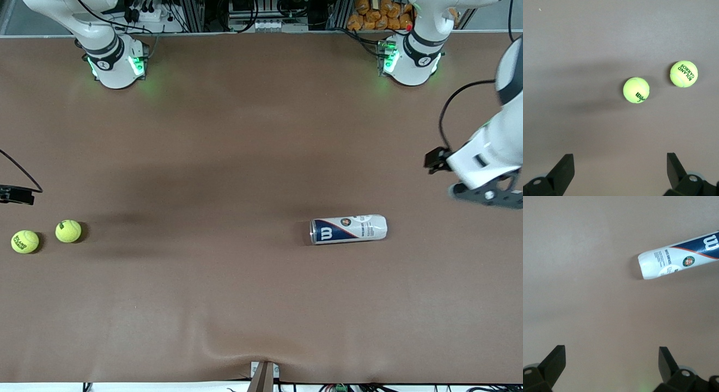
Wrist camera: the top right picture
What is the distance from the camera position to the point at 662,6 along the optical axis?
15.05 inches

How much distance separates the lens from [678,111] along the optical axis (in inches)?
17.99

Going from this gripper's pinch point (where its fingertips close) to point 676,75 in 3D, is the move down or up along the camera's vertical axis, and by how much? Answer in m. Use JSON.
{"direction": "up", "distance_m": 0.116}

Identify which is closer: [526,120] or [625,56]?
[625,56]

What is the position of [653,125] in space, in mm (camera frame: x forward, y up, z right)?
(473, -83, 100)

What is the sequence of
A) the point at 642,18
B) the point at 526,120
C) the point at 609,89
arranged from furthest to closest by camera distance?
the point at 526,120, the point at 609,89, the point at 642,18

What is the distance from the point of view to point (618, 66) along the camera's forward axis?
1.407ft

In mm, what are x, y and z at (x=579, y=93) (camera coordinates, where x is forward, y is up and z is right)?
(455, 11, -118)

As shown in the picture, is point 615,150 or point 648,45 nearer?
point 648,45

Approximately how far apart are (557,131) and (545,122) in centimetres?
4.3

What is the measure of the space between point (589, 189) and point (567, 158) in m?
0.49

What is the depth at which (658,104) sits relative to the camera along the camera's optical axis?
45.4cm

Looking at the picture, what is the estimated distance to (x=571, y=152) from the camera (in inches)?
20.06

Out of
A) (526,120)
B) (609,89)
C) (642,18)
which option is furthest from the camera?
(526,120)

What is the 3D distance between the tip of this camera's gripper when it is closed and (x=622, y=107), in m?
0.30

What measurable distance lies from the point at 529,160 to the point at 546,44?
37.0cm

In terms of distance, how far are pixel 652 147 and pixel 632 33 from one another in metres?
0.34

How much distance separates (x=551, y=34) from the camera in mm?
414

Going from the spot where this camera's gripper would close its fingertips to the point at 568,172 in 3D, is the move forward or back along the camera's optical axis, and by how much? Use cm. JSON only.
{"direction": "back", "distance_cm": 2.5}

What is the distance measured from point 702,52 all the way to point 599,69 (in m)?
0.28

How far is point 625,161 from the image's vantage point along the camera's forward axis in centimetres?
51.2

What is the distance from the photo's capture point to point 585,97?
45.7 centimetres

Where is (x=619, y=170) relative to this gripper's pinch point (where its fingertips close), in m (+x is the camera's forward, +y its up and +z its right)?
(0.359, -0.182, -0.004)

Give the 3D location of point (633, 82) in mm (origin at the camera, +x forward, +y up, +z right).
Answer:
(390, 38, 30)

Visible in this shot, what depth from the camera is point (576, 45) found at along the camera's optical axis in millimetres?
419

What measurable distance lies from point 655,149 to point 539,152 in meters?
0.37
